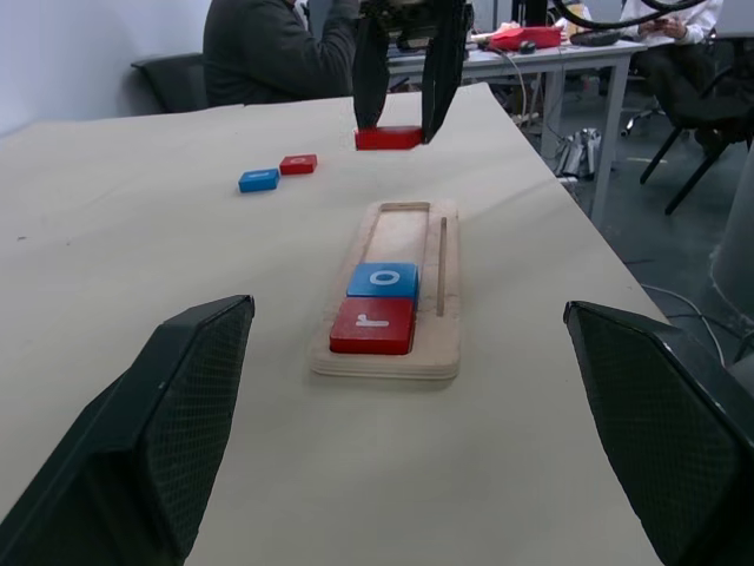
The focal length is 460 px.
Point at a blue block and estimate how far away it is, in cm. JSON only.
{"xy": [258, 179], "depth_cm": 37.4}
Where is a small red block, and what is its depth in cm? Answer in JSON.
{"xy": [298, 163], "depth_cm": 40.3}
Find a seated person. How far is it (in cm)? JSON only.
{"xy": [277, 50], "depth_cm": 88.8}
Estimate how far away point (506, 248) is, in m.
0.260
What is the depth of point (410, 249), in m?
0.257
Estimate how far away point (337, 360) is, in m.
0.179
